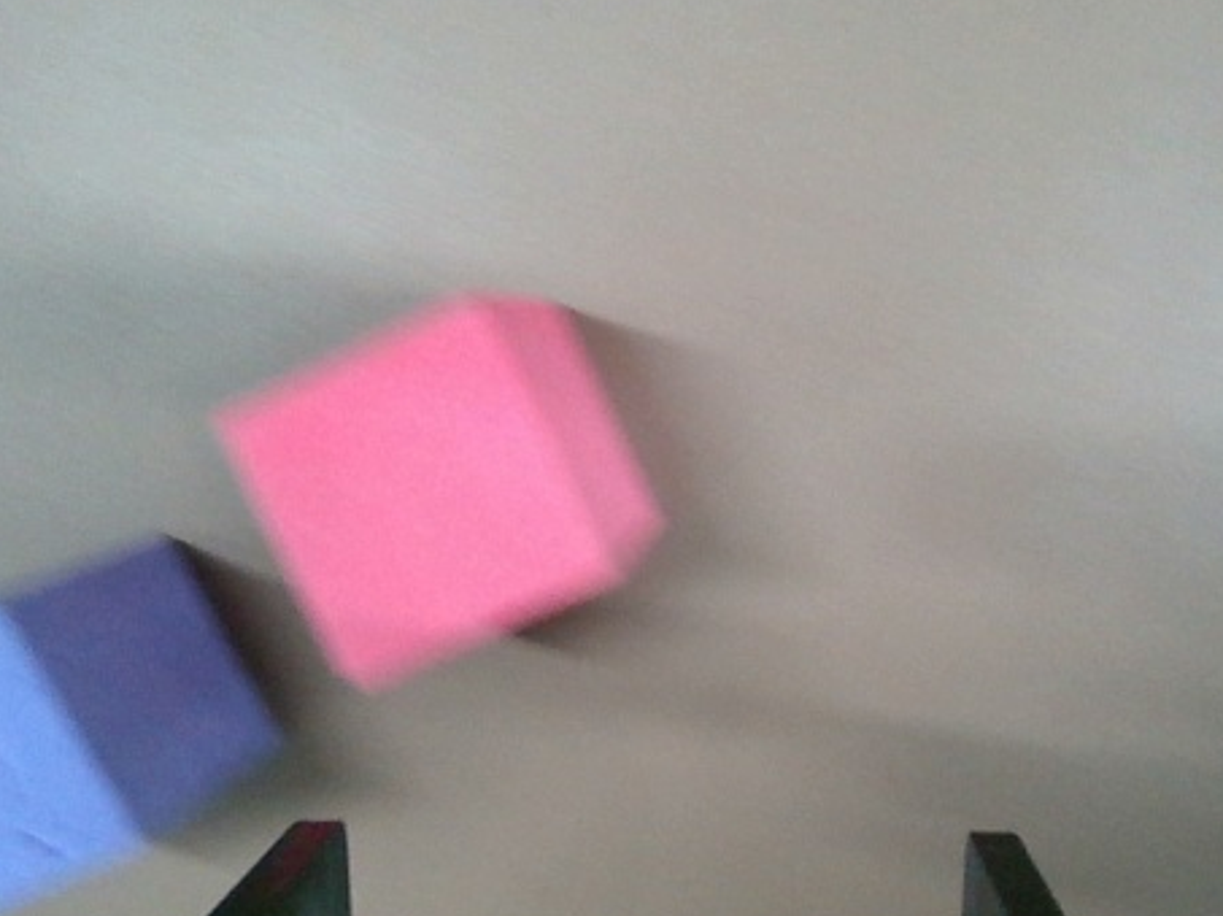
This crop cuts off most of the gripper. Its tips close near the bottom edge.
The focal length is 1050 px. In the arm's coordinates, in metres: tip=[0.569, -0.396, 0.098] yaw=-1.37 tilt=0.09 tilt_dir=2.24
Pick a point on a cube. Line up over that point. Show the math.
Cube: pixel (449, 490)
Where the gripper would land: (716, 679)
Gap right in the image ≈ -0.046 m
Gap up in the image ≈ 0.057 m
Image right, in the arm's axes = (cos(yaw), sin(yaw)) = (cos(-1.37), sin(-1.37)) = (0.199, -0.980)
Image up, in the arm's axes = (-sin(yaw), cos(yaw)) = (0.980, 0.199)
Move = gap right × image right + gap up × image up = -0.046 × (0.199, -0.980) + 0.057 × (0.980, 0.199) = (0.047, 0.056) m
Target = tip + move = (0.569, -0.396) + (0.047, 0.056) = (0.616, -0.340) m
Distance to move = √(0.047² + 0.056²) = 0.073 m
Lined up to begin with (within 0.02 m)? 0.073 ≥ 0.02, so no
